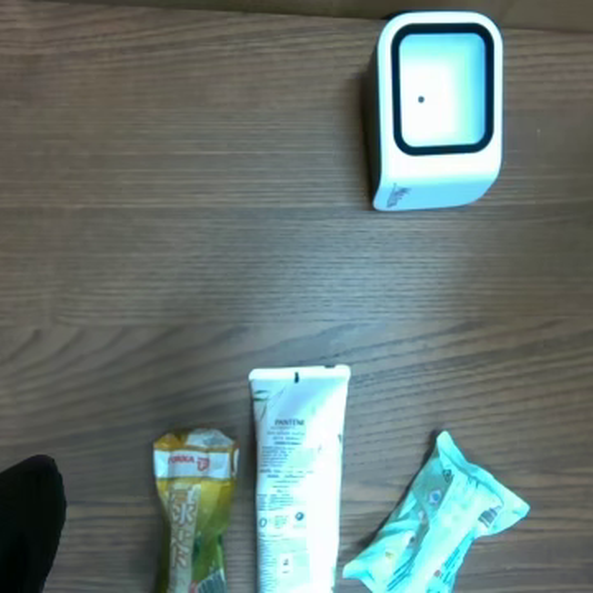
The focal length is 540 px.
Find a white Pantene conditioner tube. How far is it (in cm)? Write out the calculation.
Pixel: (297, 394)
Opposite edges: (258, 481), (340, 478)
Size in the image = √((340 − 258)² + (481 − 478)²) = 82 px
True size ≈ 5.7 cm
Depth = focal length × true size ÷ size in the image = 540 × 5.7 ÷ 82 = 37.5 cm
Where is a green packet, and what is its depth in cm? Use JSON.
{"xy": [458, 508], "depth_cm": 37.6}
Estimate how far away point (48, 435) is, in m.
0.379
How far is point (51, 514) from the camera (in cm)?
9.0
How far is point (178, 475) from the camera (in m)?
0.340
